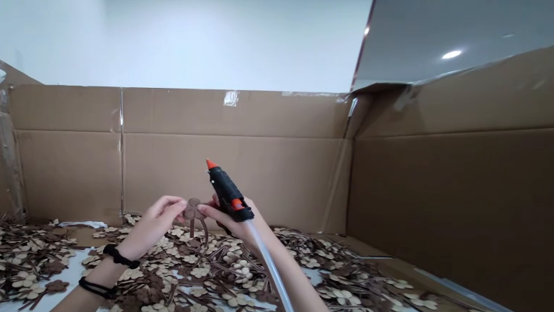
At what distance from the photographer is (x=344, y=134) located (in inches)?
36.17

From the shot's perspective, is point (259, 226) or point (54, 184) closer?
point (259, 226)

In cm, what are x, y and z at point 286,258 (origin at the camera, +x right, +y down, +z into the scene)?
(1.5, 16.5, 28.9)

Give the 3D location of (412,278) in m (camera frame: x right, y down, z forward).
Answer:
(0.295, 0.384, 0.667)

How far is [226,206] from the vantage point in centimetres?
28.8

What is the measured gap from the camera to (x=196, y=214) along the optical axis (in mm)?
302

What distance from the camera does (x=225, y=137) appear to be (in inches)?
29.93

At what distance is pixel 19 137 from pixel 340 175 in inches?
42.57

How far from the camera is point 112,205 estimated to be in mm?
614

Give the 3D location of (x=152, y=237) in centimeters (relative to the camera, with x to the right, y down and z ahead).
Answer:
(-14.0, 13.2, 23.4)

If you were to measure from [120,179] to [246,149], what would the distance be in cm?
44.1

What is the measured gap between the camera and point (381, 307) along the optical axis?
18.78 inches

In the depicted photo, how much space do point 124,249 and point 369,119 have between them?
0.849m

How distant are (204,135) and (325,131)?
14.97 inches

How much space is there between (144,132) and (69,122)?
24.4 centimetres

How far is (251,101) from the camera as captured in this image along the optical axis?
30.68 inches

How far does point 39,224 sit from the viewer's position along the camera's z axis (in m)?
0.495

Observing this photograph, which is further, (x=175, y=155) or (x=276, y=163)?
(x=276, y=163)

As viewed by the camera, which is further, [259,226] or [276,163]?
[276,163]

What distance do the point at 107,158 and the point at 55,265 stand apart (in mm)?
442

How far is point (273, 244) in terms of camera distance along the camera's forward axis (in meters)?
0.291
